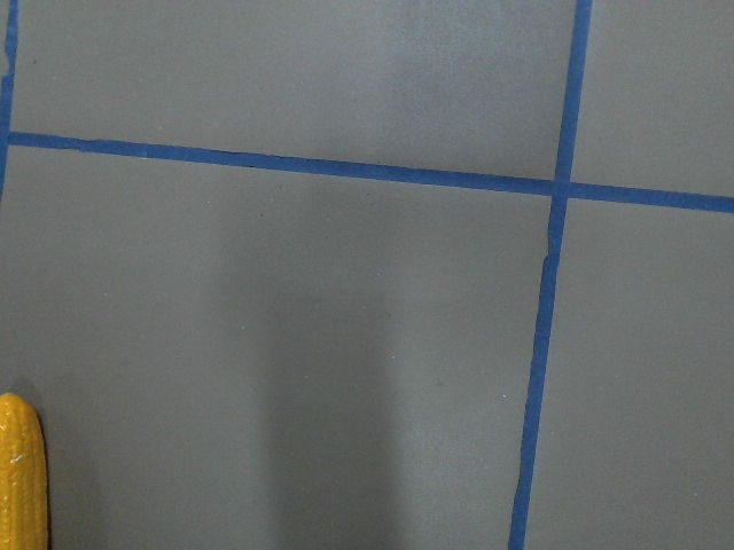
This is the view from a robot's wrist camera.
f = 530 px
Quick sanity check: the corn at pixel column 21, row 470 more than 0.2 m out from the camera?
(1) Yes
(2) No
(1) Yes

